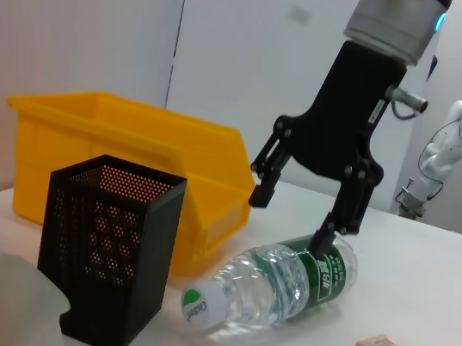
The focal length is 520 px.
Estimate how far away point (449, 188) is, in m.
2.583
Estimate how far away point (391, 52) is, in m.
0.330
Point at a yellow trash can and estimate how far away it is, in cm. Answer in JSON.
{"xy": [64, 130], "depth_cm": 47.6}
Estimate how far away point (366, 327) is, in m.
0.455
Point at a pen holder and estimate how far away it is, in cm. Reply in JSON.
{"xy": [112, 214], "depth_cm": 33.4}
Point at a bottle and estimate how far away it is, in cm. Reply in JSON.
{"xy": [273, 281], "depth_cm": 40.0}
